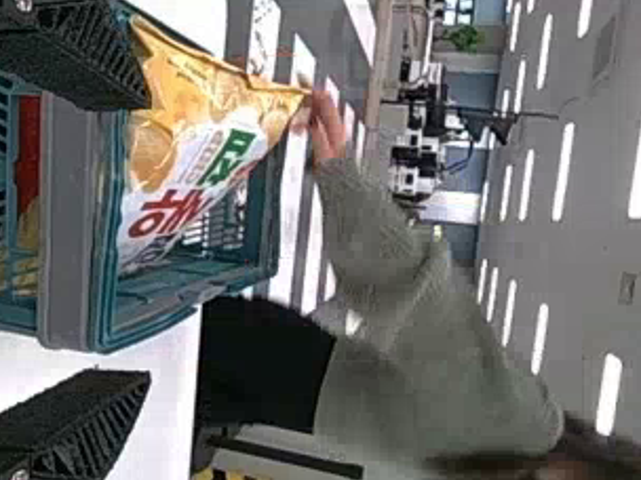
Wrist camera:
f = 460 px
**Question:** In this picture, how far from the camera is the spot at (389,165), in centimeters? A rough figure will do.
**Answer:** It's 842 cm away.

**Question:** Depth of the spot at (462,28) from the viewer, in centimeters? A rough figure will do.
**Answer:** It's 1189 cm away.

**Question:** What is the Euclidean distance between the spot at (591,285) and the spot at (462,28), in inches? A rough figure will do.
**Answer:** Around 376 in.

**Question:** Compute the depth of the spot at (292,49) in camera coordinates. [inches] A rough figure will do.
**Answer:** 124 in.

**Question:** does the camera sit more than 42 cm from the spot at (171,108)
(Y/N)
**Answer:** N

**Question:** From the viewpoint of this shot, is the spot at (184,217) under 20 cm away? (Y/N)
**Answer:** N

